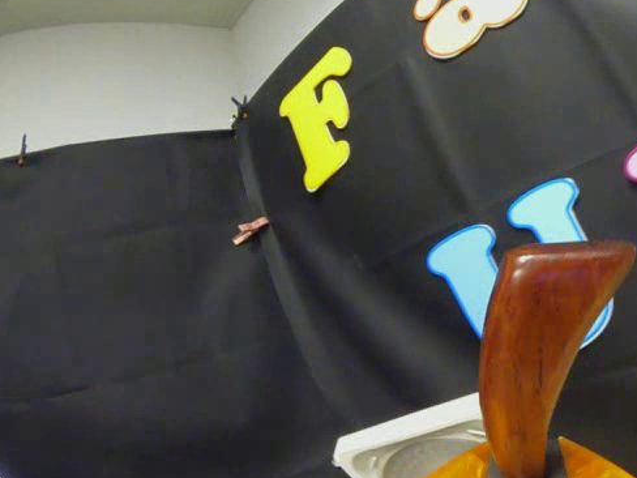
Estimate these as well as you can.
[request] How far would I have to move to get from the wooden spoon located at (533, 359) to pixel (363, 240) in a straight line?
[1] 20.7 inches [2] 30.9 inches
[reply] 2
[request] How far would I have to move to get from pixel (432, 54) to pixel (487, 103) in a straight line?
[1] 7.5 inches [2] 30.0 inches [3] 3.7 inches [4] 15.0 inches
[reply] 1
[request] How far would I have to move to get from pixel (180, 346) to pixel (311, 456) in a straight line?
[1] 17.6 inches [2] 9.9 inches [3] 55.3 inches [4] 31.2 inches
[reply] 1
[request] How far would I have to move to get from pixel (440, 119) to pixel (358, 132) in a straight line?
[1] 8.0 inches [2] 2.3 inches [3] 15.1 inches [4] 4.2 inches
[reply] 1
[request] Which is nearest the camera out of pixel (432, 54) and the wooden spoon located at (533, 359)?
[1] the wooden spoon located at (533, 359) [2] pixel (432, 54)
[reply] 1
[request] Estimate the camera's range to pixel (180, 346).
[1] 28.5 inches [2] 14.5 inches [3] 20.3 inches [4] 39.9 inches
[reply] 4
